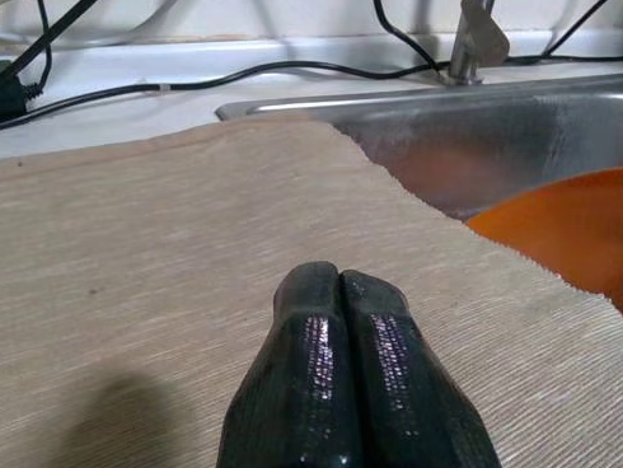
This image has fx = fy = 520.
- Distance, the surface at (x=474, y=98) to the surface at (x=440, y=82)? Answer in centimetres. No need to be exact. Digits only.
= 4
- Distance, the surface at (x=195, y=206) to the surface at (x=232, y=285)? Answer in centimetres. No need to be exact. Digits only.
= 7
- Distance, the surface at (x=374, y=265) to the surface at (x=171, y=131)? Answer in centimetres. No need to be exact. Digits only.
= 21
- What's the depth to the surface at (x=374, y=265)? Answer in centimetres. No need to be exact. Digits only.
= 23
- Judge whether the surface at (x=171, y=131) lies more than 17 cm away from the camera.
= Yes
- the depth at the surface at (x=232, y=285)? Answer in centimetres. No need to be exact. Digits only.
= 21
